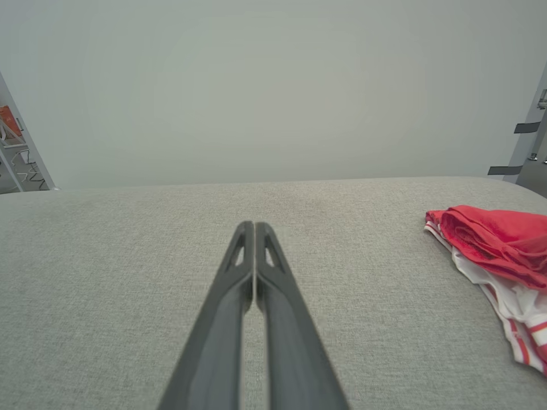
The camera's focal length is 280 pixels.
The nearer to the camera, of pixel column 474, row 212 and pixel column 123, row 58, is pixel column 474, row 212.
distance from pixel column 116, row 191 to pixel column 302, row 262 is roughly 0.360 m
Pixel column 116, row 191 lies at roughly 0.464 m from the camera.
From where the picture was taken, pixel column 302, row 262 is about 0.287 m away.
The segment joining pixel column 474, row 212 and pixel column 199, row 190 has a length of 0.357 m.
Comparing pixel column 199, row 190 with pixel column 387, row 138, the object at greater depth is pixel column 387, row 138.
